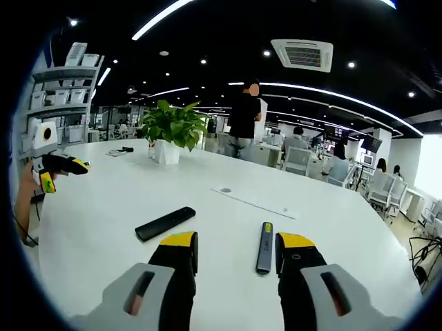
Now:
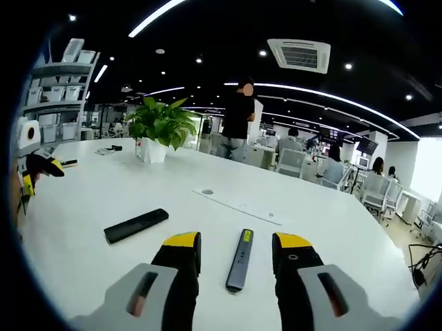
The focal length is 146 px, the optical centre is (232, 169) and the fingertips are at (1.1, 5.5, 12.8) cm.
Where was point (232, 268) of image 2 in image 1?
[259, 254]
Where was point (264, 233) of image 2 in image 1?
[280, 226]
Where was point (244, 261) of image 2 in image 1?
[268, 248]
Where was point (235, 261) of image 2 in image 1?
[261, 248]
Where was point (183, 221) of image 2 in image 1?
[208, 218]
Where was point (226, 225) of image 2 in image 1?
[246, 219]
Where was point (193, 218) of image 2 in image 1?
[216, 215]
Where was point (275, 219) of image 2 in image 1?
[290, 213]
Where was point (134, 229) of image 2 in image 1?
[164, 226]
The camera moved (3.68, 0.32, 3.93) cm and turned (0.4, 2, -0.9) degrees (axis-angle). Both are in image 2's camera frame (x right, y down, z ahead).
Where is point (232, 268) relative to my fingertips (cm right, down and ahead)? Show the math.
Match in image 1: (259, 254)
Lens distortion: too large to triangulate
Depth by eye ≈ 18.0 cm
Right of the camera ≈ -0.1 cm
Down from the camera ≈ 14.8 cm
From the fingertips = (right, down, depth) − fingertips = (-0.1, 14.8, 18.0) − (1.1, 5.5, 12.8) = (-1.2, 9.3, 5.2) cm
Between the fingers? no
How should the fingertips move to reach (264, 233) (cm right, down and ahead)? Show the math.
Match in image 1: (280, 226)
Lens distortion: too large to triangulate
Depth by eye ≈ 29.7 cm
Right of the camera ≈ 6.9 cm
Down from the camera ≈ 14.4 cm
From the fingertips = (right, down, depth) − fingertips = (6.9, 14.4, 29.7) − (1.1, 5.5, 12.8) = (5.8, 8.9, 16.9) cm
Between the fingers? no
